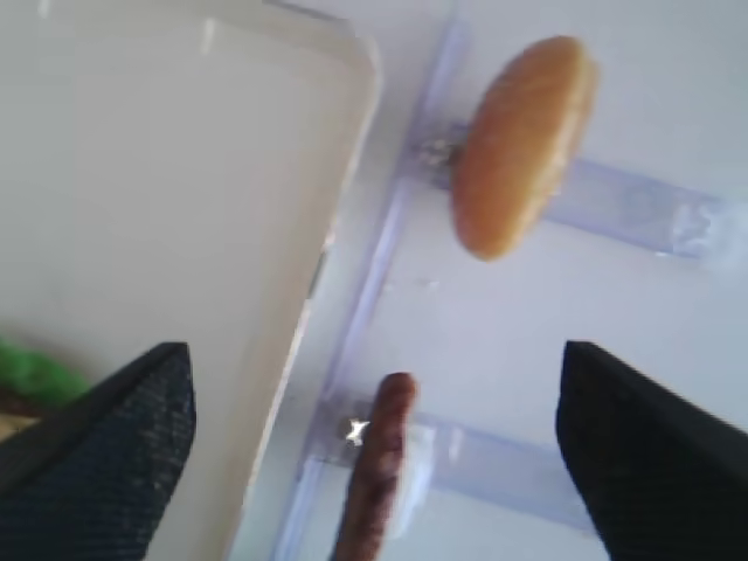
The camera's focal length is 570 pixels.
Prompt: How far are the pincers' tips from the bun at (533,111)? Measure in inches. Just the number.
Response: 4.9

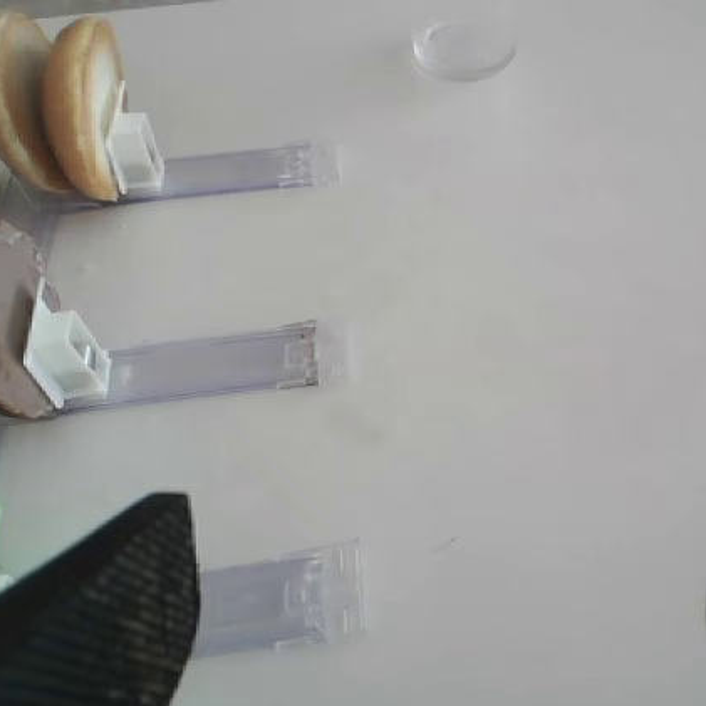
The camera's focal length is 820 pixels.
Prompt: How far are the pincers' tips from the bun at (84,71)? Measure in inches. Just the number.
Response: 15.2

